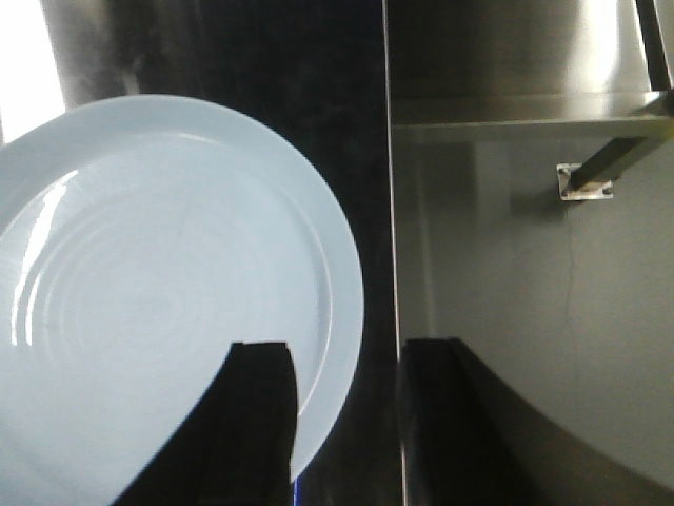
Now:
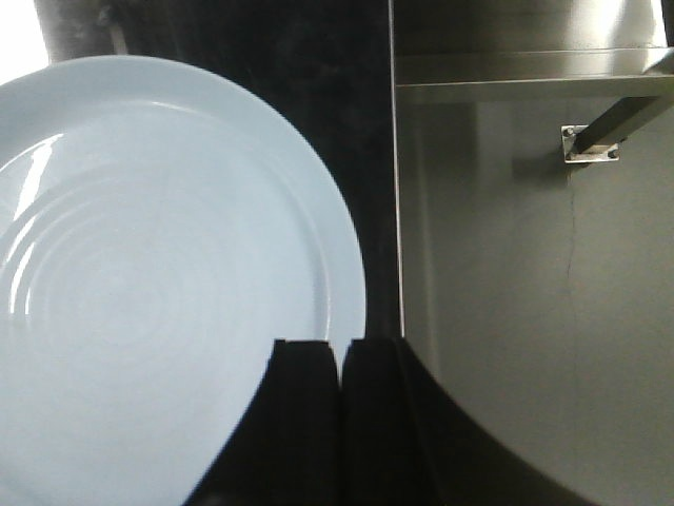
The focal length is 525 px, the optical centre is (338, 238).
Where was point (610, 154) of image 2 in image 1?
[604, 191]
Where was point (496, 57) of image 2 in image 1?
[490, 99]
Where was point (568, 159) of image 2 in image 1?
[564, 196]
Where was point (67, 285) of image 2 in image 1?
[101, 293]
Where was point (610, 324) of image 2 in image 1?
[610, 358]
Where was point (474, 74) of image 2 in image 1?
[469, 115]
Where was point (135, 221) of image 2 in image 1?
[162, 237]
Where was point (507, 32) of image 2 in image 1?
[500, 76]
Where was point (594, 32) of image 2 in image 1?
[582, 76]
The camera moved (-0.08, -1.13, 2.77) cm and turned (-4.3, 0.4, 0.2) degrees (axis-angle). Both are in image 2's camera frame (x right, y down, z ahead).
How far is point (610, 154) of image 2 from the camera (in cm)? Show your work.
Same point in image 1: (604, 191)
Lens distortion: small
With the camera's turn undone = (604, 191) rotated by (4.3, -0.4, -0.2) degrees = (602, 150)
Shift in x = 602 - 610 = -8 px, too small to triangulate
Depth ≈ 95.4 cm
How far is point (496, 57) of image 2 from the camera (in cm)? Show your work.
Same point in image 1: (490, 99)
Lens distortion: small
With the camera's turn undone = (490, 99) rotated by (4.3, -0.4, -0.2) degrees = (489, 56)
Shift in x = 489 - 496 = -7 px, too small to triangulate
Depth ≈ 64.7 cm
